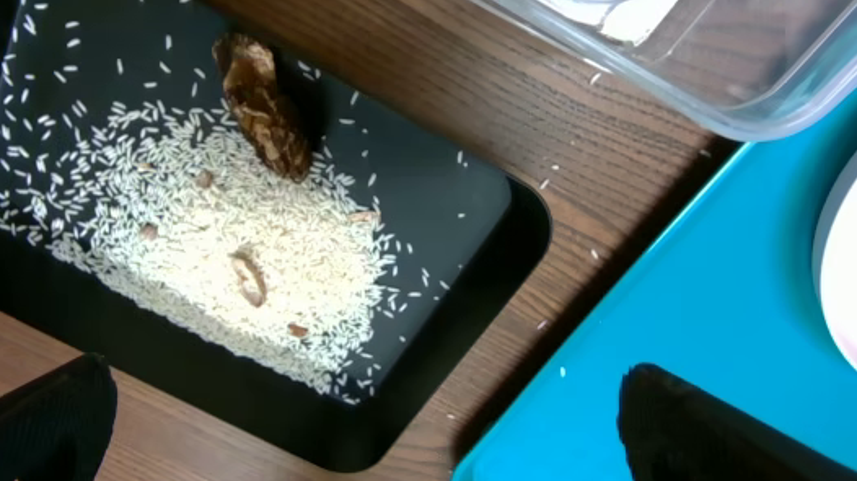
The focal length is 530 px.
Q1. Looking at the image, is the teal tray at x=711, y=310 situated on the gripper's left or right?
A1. Right.

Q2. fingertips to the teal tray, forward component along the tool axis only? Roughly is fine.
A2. About 0.14 meters.

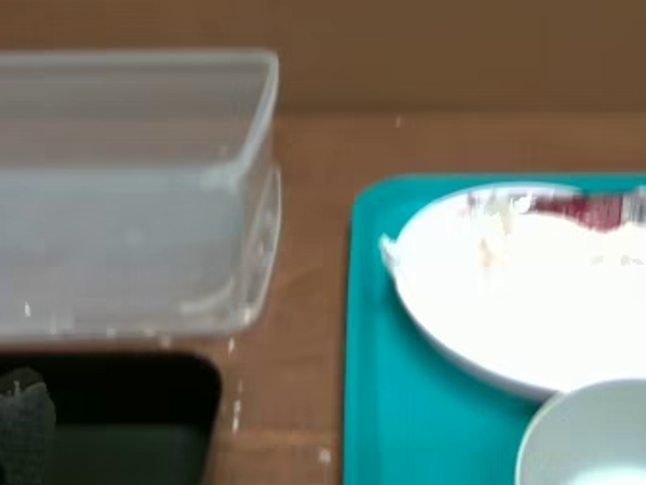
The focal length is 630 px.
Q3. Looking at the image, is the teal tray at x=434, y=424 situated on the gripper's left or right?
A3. Right.

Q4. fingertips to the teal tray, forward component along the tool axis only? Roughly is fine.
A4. About 0.14 meters.

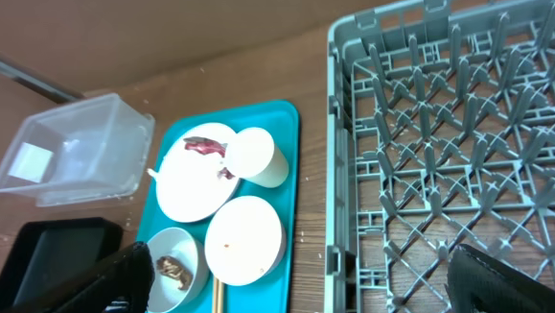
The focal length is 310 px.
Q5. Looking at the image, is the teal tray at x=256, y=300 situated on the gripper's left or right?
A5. Left.

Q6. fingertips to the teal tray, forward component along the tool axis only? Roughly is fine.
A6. About 0.23 meters.

